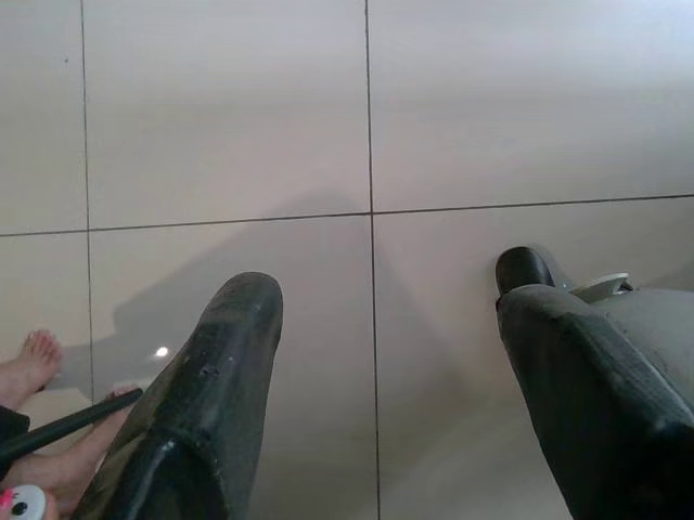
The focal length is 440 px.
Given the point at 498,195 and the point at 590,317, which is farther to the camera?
the point at 498,195

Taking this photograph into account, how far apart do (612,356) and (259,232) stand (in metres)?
0.62

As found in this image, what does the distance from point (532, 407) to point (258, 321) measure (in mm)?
57

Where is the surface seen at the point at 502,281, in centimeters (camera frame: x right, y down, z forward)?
(20.9, 2.1, 57.2)

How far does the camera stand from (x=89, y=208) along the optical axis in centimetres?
73.7

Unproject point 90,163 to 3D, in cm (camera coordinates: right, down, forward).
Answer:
(-44.3, -17.9, 73.8)

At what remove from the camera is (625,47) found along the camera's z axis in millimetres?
566

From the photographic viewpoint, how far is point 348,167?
623 mm

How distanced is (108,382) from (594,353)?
808 millimetres

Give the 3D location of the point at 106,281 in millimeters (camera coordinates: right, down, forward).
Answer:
(-405, 26, 723)

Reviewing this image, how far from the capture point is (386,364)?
0.66 metres

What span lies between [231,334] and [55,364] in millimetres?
741

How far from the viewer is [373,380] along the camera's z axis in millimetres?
643

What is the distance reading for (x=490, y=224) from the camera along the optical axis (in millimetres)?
616

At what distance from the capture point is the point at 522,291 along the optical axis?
3.86 inches

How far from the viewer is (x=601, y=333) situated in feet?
0.23

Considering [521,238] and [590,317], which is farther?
[521,238]

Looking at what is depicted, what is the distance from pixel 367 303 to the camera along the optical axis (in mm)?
633

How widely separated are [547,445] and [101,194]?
31.72 inches

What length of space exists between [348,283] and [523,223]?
26.4 cm
